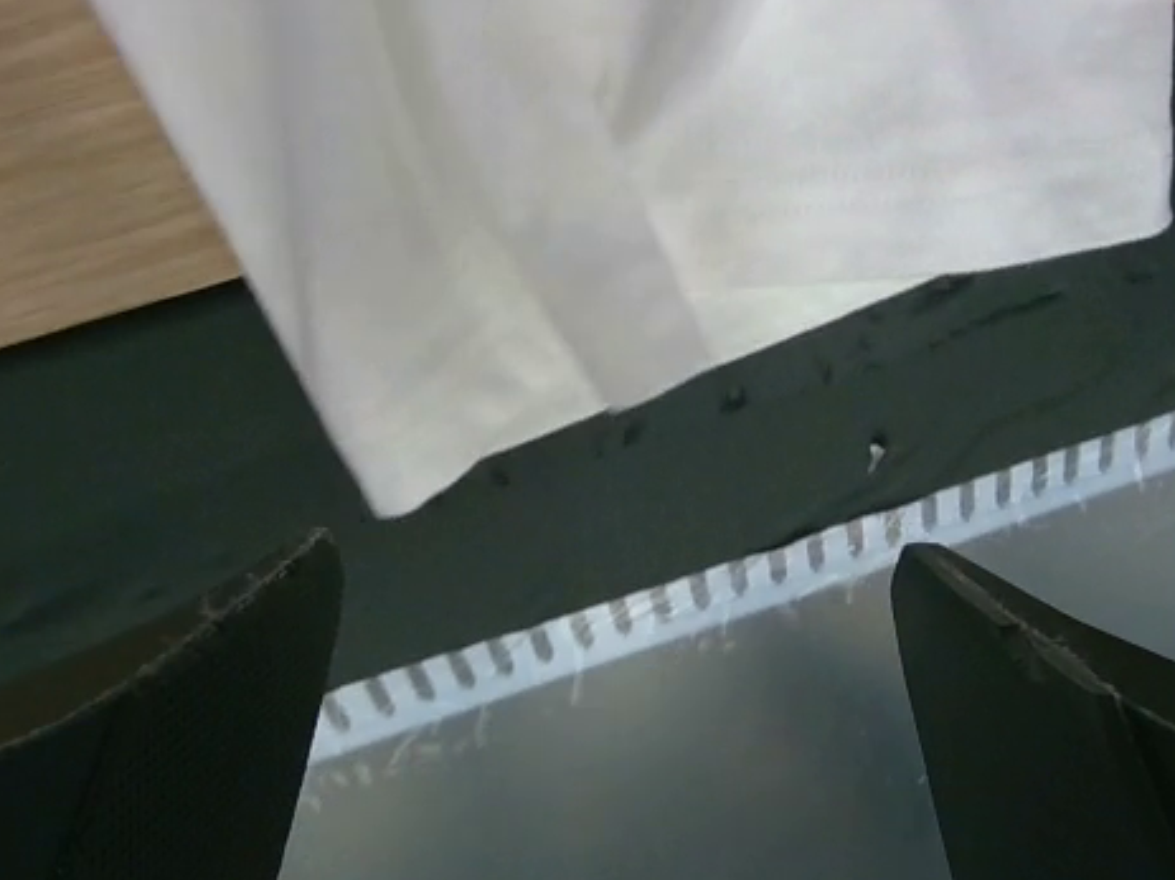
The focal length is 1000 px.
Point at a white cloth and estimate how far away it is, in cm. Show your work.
Position in the image: (551, 122)
Endpoints: (191, 172), (1168, 172)
Span in the image = 1168 − 191 = 977 px
Actual span ≈ 19.4 cm
Distance = focal length × actual span / span in the image = 1000 × 19.4 / 977 = 19.9 cm
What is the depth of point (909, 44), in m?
0.195
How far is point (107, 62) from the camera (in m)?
0.166
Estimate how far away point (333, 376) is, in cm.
20.0
